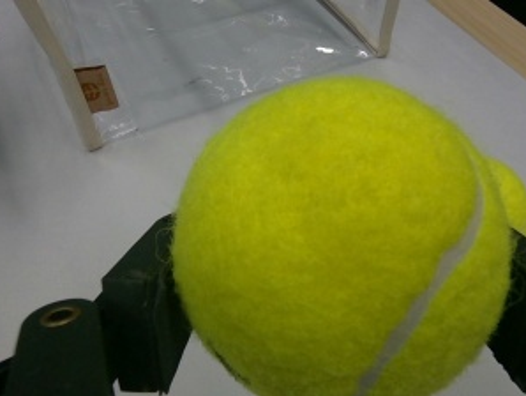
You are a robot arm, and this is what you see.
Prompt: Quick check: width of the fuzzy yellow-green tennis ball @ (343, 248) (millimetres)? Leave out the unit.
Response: 55

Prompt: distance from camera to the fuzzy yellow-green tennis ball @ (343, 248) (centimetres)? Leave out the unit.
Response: 5.3

